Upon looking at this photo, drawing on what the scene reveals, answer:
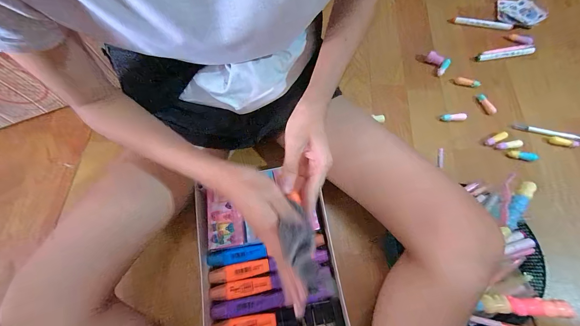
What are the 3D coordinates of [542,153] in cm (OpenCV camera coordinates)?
(54.6, -1.9, 53.6)

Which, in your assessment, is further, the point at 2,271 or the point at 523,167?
the point at 523,167

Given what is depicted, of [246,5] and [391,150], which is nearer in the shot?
[246,5]

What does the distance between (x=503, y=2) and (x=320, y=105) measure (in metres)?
0.732

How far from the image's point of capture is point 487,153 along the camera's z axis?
0.537 m

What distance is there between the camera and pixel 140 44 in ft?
0.875

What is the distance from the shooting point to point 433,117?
0.572 metres

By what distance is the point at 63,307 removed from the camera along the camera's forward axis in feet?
1.119

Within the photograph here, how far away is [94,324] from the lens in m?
0.342

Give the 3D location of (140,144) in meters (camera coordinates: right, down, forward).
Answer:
(-0.192, -0.024, 0.318)

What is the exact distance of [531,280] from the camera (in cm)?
40.3

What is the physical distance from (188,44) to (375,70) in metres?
0.489

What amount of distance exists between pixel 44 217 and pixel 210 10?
1.824ft

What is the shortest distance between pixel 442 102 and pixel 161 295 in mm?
703

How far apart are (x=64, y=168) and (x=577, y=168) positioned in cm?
110.2

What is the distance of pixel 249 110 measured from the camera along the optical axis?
398 millimetres

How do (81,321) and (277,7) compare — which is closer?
(277,7)

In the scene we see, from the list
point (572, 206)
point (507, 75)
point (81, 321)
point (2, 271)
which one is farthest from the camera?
point (507, 75)

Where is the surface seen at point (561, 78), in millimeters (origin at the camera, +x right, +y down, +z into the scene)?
(638, -198, 583)

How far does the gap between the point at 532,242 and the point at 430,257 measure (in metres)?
0.209

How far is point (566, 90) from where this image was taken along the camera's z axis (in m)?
0.570

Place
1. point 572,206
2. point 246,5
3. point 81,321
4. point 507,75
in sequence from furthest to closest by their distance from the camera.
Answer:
point 507,75 > point 572,206 > point 81,321 > point 246,5

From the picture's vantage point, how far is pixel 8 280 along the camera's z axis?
45.7 cm
